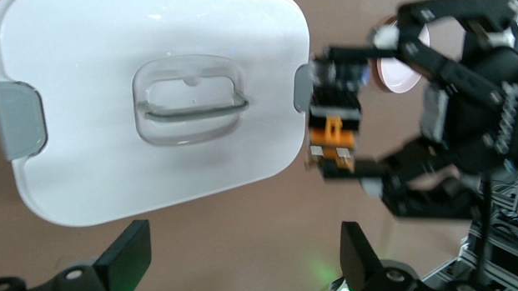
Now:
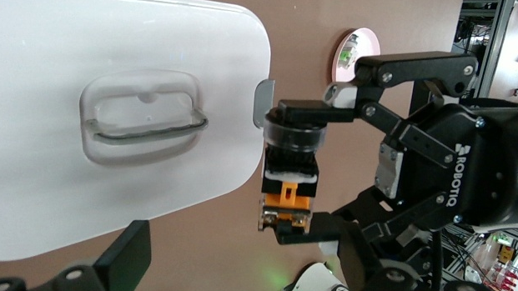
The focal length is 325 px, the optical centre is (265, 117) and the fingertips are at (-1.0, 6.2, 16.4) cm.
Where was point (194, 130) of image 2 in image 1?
[236, 111]
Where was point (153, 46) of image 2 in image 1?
[197, 32]
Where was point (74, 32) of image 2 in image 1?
[127, 20]
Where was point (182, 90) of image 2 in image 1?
[224, 74]
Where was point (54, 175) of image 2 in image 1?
[111, 151]
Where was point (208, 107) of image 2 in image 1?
[249, 90]
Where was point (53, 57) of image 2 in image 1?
[109, 44]
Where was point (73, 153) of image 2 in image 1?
[127, 132]
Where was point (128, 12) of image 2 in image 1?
[174, 1]
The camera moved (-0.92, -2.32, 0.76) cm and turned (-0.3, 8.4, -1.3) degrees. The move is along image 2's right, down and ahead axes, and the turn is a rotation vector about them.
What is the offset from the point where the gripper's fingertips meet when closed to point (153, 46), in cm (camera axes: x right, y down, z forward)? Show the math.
In image 1: (197, 32)
Lens distortion: small
Without the rotation = (197, 32) rotated by (0.3, -8.4, 1.3) degrees = (147, 24)
Disparity in y = 24 - 46 = -22 px
Pixels from centre = 24 - 117 = -93 px
Depth = (focal length · move down - pixels from centre · move ahead) / disparity = (325 · (-2.32) - (-93) · 0.76) / (-22) = (-754 - (-70.68)) / (-22) = -683.32 / (-22) = 31.1 cm
Right of the camera = (x - centre x) · depth / focal length = (153 - 265) · 31.1 / 325 = -10.7 cm
Down from the camera = (y - centre y) · depth / focal length = (46 - 117) · 31.1 / 325 = -6.8 cm
Offset = (right, down, depth) - fingertips = (-10.7, -6.8, 31.1) - (-1.0, 6.2, 16.4) = (-9.7, -13.0, 14.7) cm
Is that point where the fingertips would close? no
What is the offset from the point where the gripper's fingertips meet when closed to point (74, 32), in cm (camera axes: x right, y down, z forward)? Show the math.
In image 1: (127, 20)
Lens distortion: small
Without the rotation = (127, 20) rotated by (0.3, -8.4, 1.3) degrees = (69, 7)
Disparity in y = 7 - 32 = -25 px
Pixels from centre = 7 - 117 = -110 px
Depth = (focal length · move down - pixels from centre · move ahead) / disparity = (325 · (-2.32) - (-110) · 0.76) / (-25) = (-754 - (-83.6)) / (-25) = -670.4 / (-25) = 26.8 cm
Right of the camera ≈ -15.9 cm
Down from the camera ≈ -7.1 cm
Offset = (right, down, depth) - fingertips = (-15.9, -7.1, 26.8) - (-1.0, 6.2, 16.4) = (-14.9, -13.3, 10.4) cm
Is that point where the fingertips would close? no
